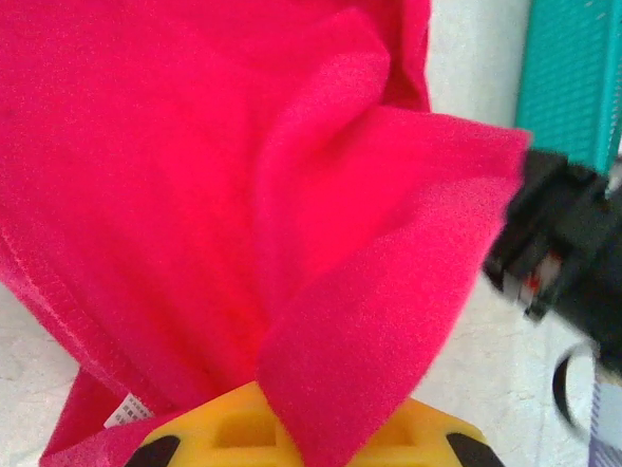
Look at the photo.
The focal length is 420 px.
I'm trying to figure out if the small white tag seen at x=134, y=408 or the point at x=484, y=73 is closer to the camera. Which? The small white tag seen at x=134, y=408
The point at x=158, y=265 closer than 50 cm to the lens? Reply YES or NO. YES
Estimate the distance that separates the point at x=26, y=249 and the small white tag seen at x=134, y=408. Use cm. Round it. 10 cm
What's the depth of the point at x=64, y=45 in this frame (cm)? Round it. 22 cm
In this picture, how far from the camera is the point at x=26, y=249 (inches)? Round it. 8 in
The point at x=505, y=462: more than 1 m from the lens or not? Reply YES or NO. NO
